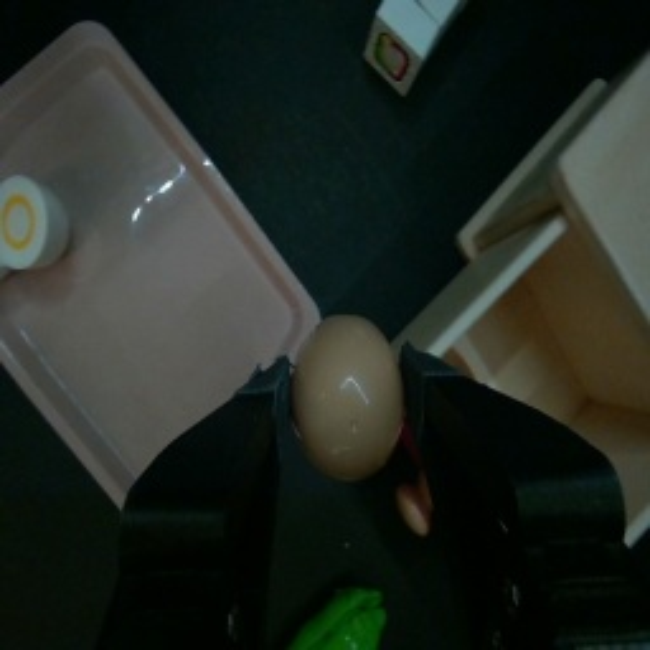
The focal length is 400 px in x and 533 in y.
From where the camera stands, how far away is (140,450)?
0.24m

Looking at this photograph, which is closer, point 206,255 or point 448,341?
point 448,341

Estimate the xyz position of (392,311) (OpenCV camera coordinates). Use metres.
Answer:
(0.044, -0.006, 0.270)

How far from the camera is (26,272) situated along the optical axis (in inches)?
9.68

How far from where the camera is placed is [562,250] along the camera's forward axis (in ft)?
0.69

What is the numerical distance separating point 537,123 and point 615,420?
0.544 ft

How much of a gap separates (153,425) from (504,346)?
23.3 centimetres

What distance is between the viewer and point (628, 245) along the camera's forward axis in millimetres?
176

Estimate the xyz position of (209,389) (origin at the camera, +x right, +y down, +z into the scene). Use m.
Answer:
(-0.074, 0.032, 0.252)

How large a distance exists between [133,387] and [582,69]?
366 millimetres

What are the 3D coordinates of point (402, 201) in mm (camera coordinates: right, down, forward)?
(52, -63, 278)

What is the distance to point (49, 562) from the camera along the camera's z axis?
0.769ft

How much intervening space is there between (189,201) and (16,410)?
0.462 ft

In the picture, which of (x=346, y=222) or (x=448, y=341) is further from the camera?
(x=346, y=222)

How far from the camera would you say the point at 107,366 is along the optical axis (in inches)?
9.72

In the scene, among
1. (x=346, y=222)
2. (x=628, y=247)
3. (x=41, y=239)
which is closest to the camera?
(x=628, y=247)

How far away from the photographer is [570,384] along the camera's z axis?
0.27 metres

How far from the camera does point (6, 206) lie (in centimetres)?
21.7

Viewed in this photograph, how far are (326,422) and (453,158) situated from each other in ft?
0.73

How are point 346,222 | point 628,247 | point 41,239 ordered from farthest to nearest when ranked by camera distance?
1. point 346,222
2. point 41,239
3. point 628,247

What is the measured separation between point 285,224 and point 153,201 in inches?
3.39

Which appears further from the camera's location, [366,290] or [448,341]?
[366,290]

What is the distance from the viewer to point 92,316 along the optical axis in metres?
0.25
